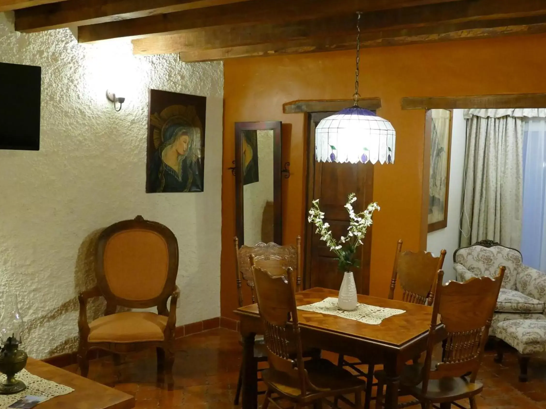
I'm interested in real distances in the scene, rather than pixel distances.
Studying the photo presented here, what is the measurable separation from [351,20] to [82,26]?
74.6 inches

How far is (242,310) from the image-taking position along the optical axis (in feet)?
10.8

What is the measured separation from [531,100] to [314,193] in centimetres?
185

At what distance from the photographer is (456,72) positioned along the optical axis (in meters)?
4.15

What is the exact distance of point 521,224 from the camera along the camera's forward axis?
587 cm

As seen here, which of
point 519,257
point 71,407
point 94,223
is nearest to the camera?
point 71,407

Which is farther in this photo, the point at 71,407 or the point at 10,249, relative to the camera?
the point at 10,249

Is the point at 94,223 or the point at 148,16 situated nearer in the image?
the point at 148,16

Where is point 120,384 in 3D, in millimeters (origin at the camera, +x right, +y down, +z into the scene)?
(-1046, 1237, 4085)

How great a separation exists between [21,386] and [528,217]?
4.96 metres

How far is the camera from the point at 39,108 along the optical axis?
399cm

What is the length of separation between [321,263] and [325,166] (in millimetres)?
812

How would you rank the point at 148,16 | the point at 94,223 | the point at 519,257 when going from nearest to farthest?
the point at 148,16, the point at 94,223, the point at 519,257

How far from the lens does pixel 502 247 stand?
18.3 ft

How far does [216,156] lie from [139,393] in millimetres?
2231

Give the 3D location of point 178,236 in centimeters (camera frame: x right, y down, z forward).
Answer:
(-81, 28, 513)

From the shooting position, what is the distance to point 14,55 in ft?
13.0

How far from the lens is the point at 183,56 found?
4.97m

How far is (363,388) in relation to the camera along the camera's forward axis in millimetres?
2983

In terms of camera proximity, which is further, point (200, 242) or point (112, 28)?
point (200, 242)

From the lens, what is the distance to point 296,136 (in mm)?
4946

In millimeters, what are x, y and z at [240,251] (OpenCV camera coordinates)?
(-219, 328, 4083)

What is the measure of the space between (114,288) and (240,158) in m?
1.59
